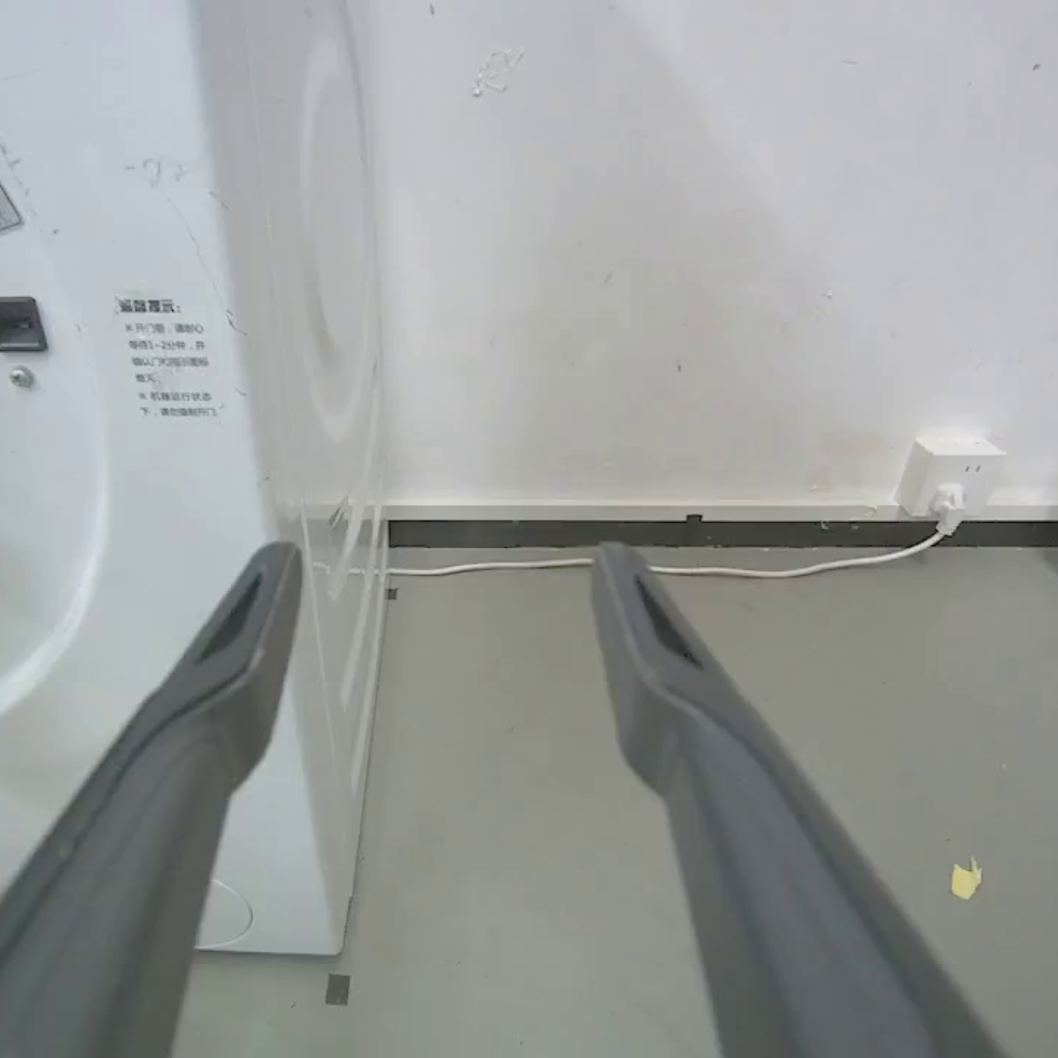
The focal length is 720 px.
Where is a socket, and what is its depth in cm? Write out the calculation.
Pixel: (949, 460)
Edge pixels: (906, 462), (989, 492)
Size in the image = √((989 - 906)² + (492 - 462)²) = 88 px
Real size ≈ 10.9 cm
Distance = focal length · real size / size in the image = 720 · 10.9 / 88 = 89.2 cm
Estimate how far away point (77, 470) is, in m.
0.321
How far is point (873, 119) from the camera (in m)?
0.691
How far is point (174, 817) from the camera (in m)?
0.069
